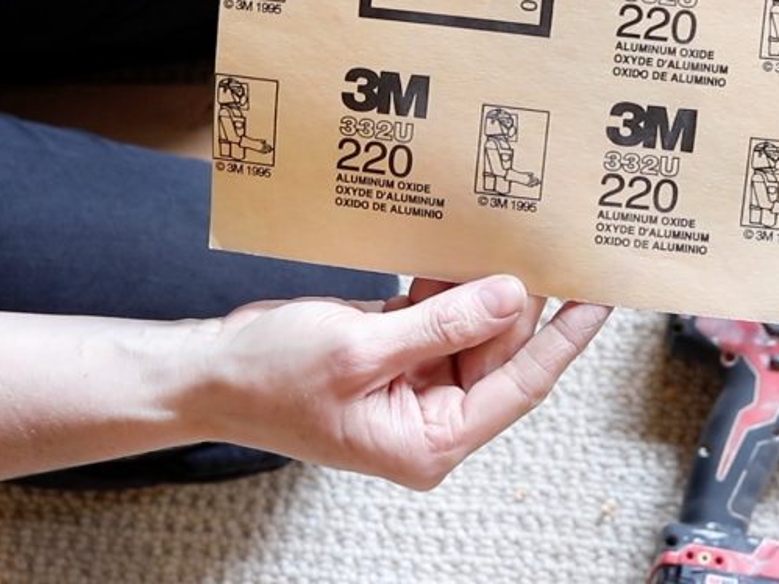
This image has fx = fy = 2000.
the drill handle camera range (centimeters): 84.4
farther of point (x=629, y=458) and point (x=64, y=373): point (x=629, y=458)
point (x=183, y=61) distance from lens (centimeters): 92.3
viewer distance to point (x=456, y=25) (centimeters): 63.5
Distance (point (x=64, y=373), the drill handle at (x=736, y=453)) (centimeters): 30.6
